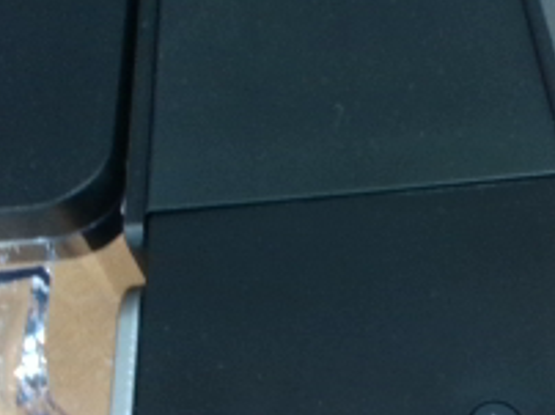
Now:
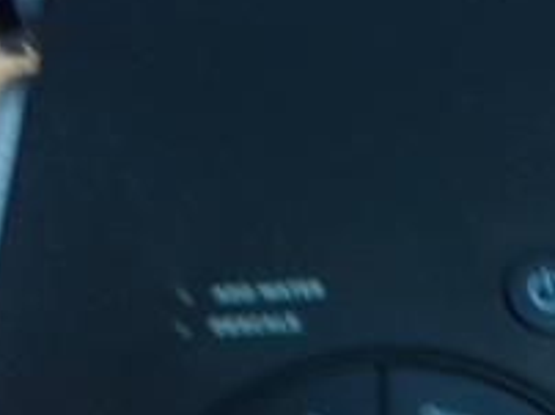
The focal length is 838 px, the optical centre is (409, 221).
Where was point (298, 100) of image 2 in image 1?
[324, 302]
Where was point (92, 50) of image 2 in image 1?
[181, 272]
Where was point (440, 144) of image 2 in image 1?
[421, 329]
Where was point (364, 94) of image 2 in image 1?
[368, 296]
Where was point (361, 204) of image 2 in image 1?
[371, 374]
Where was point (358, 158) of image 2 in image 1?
[367, 341]
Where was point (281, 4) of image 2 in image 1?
[308, 232]
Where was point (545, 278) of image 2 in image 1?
out of view
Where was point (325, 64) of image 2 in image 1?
[340, 275]
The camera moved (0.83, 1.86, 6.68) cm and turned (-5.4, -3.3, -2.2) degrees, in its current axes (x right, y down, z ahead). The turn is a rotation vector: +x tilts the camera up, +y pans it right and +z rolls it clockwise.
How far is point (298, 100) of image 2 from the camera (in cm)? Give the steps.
In image 1: (324, 302)
Lens distortion: small
Corrected for the turn = (324, 302) rotated by (5.4, 3.3, 2.2) degrees = (371, 220)
Disparity in y = 220 - 100 = 120 px
Pixels from centre = 220 - 221 = -1 px
Depth = (focal length * move down - pixels from centre * move ahead) / disparity = (838 * 1.86 - (-1) * 6.68) / 120 = (1558.68 - (-6.68)) / 120 = 1565.36 / 120 = 13.0 cm
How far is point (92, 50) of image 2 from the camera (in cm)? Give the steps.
In image 1: (181, 272)
Lens distortion: small
Corrected for the turn = (181, 272) rotated by (5.4, 3.3, 2.2) degrees = (232, 185)
Disparity in x = 232 - 92 = 140 px
Pixels from centre = 232 - 409 = -177 px
Depth = (focal length * move right - pixels from centre * move ahead) / disparity = (838 * 0.83 - (-177) * 6.68) / 140 = (695.54 - (-1182.36)) / 140 = 1877.9 / 140 = 13.4 cm
